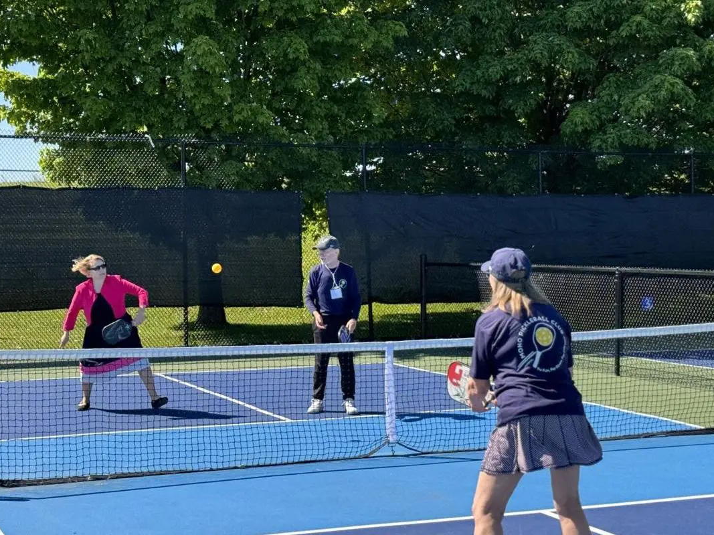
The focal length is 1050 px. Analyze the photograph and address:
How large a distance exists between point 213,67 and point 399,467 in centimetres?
1100

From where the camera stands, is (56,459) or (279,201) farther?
(279,201)

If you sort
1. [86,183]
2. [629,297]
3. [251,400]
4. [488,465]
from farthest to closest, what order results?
[86,183], [629,297], [251,400], [488,465]

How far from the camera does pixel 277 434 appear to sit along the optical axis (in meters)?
9.26

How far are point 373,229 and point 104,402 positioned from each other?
6.10 m

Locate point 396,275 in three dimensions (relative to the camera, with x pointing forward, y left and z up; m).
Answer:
(16.13, -0.61, -0.13)

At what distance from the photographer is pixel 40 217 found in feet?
47.4

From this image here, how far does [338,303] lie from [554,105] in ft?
47.1

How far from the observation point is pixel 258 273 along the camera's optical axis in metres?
15.4

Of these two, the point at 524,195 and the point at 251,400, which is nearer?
the point at 251,400

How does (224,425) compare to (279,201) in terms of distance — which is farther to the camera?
(279,201)

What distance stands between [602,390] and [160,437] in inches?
206

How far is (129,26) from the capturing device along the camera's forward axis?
1823 cm

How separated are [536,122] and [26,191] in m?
12.5

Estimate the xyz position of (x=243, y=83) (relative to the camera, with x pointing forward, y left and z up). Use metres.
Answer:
(18.59, 2.01, 3.26)

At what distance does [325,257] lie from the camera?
9.92 metres

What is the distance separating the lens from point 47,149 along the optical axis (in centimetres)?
1765

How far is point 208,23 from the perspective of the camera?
1849 centimetres

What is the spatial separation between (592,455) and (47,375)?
9.90 meters

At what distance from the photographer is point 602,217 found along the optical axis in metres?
17.4

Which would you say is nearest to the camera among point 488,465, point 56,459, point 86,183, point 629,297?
point 488,465

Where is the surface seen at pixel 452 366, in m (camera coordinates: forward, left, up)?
(5.18, -0.47, -0.49)

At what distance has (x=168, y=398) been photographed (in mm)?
11328
